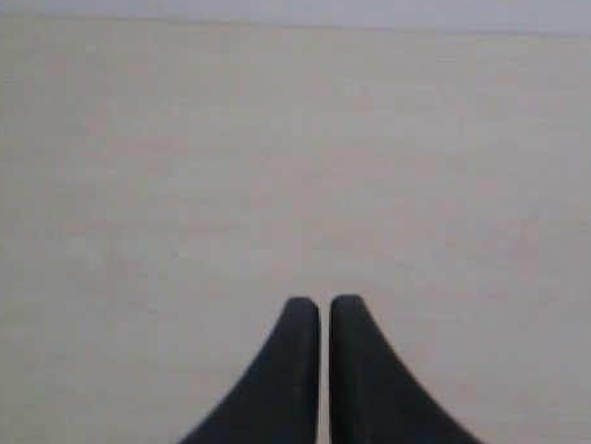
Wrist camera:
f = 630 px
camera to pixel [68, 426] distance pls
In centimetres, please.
30 centimetres
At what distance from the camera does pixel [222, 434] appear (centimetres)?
8 centimetres
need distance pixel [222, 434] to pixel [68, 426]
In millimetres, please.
256 millimetres
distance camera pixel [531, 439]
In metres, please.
0.29 metres
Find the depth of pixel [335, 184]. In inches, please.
17 inches
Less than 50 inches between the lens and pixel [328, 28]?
Yes
